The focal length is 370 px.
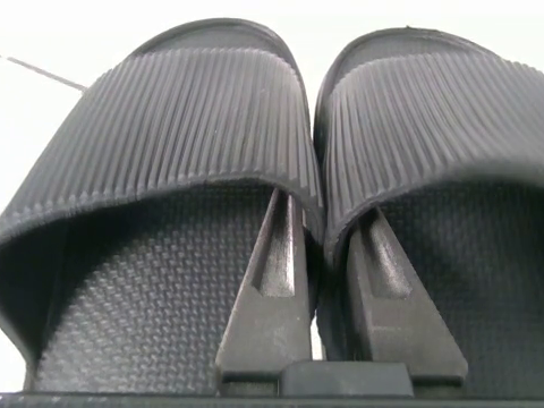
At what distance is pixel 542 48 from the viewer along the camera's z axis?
1.044 feet

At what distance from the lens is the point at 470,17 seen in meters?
0.352

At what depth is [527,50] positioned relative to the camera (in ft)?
1.050

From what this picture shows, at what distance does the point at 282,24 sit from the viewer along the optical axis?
15.33 inches

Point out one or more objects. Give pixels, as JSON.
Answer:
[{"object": "slippers", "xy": [194, 125]}]

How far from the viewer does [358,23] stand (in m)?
0.374
